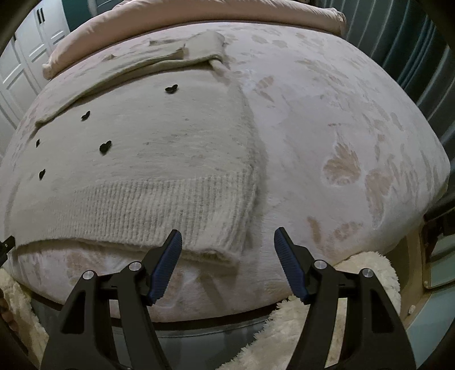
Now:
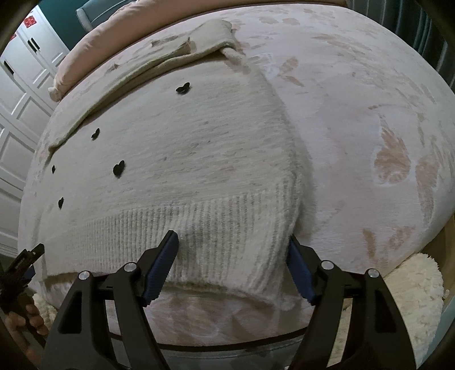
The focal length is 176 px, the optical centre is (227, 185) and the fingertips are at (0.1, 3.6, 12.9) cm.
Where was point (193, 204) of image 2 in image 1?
[167, 182]
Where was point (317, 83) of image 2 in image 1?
[286, 101]
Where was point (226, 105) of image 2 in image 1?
[206, 108]
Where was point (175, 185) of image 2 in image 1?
[154, 165]
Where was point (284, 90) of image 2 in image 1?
[255, 102]
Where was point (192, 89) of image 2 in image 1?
[179, 90]
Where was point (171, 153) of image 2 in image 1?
[154, 139]
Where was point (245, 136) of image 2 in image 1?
[216, 133]
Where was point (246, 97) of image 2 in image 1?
[223, 104]
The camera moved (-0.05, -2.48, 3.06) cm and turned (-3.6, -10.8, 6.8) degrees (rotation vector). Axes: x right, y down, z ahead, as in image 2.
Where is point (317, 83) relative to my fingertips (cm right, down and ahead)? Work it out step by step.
Match in image 1: (286, 101)
Lens distortion: too large to triangulate
Depth by eye ≈ 17.1 cm
Right of the camera ≈ 11.3 cm
Down from the camera ≈ -12.7 cm
Offset = (right, down, depth) - fingertips = (11.3, -12.7, 17.1) - (0.1, 3.6, 12.9) = (11.2, -16.3, 4.2) cm
Between the fingers? no
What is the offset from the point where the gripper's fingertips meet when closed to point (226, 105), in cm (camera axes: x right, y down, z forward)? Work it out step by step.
Match in image 1: (206, 108)
Lens distortion: small
Without the rotation = (206, 108) rotated by (3.6, 10.8, -6.8) degrees = (229, 96)
Disparity in y = 96 - 105 = -9 px, too small to triangulate
Depth by eye ≈ 16.5 cm
Right of the camera ≈ -0.1 cm
Down from the camera ≈ -8.1 cm
Offset = (right, down, depth) - fingertips = (-0.1, -8.1, 16.5) - (0.1, 3.6, 12.9) = (-0.2, -11.7, 3.6) cm
Between the fingers? no
